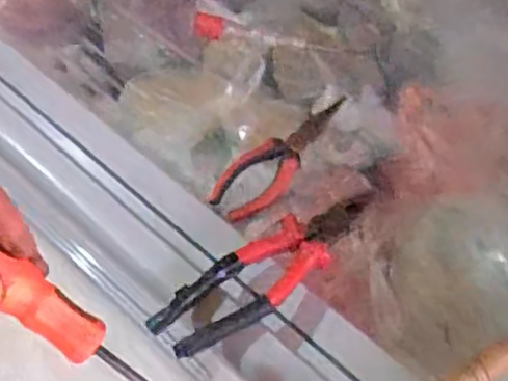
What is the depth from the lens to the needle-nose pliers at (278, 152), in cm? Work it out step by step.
Edge pixels: (345, 96), (225, 217)
Real span parallel to the image plane ≈ 15.2 cm
Apparent span = √((345 − 225)² + (217 − 96)²) = 170 px
Focal length ≈ 710 px
Distance = focal length × real span ÷ apparent span = 710 × 15.2 ÷ 170 = 63.5 cm
